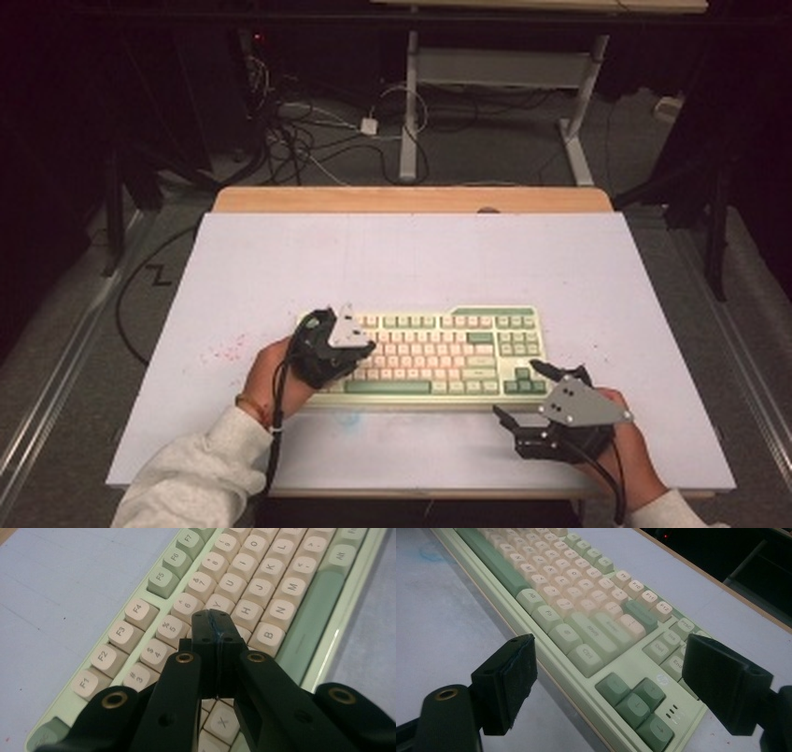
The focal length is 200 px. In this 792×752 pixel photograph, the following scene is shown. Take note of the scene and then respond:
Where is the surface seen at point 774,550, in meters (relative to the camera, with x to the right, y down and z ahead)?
(1.082, -0.532, 1.207)

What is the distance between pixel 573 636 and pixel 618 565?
21.1 cm

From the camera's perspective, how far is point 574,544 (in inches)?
9.65

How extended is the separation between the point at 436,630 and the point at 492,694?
0.128 m

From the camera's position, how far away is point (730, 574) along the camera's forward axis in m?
1.411

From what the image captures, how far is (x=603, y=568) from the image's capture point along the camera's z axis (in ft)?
0.743

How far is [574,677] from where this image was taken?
0.456ft

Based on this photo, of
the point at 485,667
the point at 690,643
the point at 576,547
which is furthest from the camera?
the point at 576,547

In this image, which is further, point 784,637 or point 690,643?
point 784,637

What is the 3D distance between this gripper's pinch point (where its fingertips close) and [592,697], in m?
0.038

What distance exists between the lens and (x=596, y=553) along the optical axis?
0.235 meters

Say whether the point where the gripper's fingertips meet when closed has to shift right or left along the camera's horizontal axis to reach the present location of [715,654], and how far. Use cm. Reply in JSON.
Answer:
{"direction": "right", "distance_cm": 3.9}

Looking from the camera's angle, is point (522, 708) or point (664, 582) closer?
point (522, 708)

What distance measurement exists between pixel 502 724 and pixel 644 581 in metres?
0.295

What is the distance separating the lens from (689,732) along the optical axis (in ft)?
0.444

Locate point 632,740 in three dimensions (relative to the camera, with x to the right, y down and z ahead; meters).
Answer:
(0.023, 0.060, 0.121)

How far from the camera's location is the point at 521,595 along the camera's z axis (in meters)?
0.168

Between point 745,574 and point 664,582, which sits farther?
point 745,574

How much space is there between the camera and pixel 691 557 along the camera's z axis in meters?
1.630

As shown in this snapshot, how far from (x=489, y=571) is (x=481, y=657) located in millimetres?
84

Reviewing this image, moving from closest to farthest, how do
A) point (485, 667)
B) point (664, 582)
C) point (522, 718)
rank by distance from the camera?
point (485, 667), point (522, 718), point (664, 582)

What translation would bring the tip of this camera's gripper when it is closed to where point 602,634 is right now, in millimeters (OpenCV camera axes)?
(-2, -11, 49)

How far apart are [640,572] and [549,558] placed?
0.557 ft

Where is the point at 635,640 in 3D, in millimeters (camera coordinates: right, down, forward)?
(36, 1, 173)

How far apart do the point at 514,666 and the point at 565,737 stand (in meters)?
0.080

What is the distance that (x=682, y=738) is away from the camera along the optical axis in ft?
0.431

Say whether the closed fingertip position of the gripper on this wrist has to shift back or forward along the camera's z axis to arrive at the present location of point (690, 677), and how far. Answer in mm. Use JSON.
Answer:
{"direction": "back", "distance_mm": 19}
